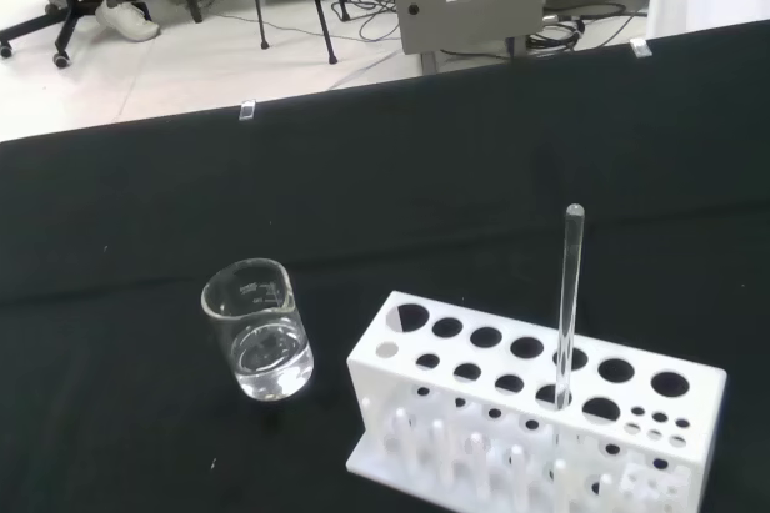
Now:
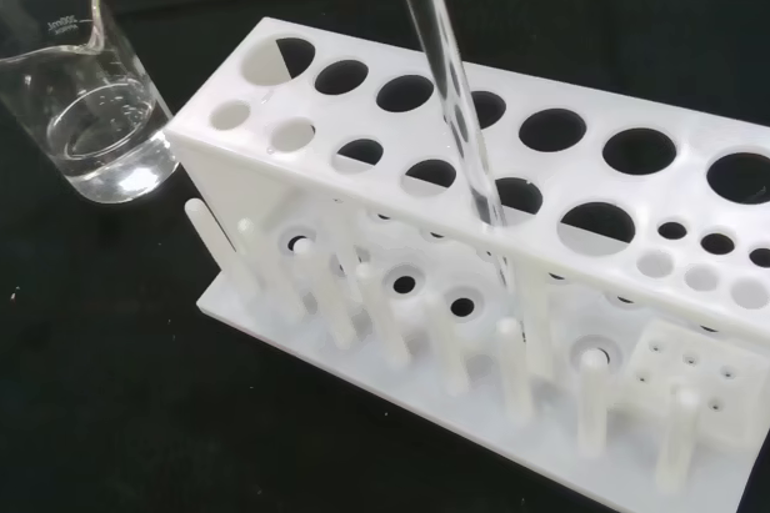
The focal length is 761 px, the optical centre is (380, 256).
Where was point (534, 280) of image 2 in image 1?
[571, 438]
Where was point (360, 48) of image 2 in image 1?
[455, 310]
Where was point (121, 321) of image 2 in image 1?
[294, 478]
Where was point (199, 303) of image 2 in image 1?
[347, 465]
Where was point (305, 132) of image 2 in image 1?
[433, 360]
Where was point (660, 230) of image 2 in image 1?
[632, 411]
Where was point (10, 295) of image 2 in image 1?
[211, 463]
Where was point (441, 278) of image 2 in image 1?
[500, 444]
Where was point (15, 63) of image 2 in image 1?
[245, 318]
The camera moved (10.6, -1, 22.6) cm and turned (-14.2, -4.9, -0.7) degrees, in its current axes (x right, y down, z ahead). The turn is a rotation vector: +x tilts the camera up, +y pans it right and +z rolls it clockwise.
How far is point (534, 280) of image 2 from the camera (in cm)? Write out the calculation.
Match in image 1: (571, 438)
Lens distortion: small
With the camera's turn undone = (571, 438) rotated by (14.2, 4.9, 0.7) degrees = (635, 251)
Parallax in x = 635 - 534 = 101 px
Pixels from centre = 635 - 380 = 255 px
Depth = (focal length × move right - pixels from centre × move ahead) / parallax = (761 × 10.6 - 255 × 22.6) / 101 = (8066.6 - 5763) / 101 = 2303.6 / 101 = 22.8 cm
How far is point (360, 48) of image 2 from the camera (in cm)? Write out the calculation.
Match in image 1: (455, 310)
Lens distortion: small
With the camera's turn undone = (455, 310) rotated by (14.2, 4.9, 0.7) degrees = (524, 121)
Parallax in x = 524 - 360 = 164 px
Pixels from centre = 524 - 380 = 144 px
Depth = (focal length × move right - pixels from centre × move ahead) / parallax = (761 × 10.6 - 144 × 22.6) / 164 = (8066.6 - 3254.4) / 164 = 4812.2 / 164 = 29.3 cm
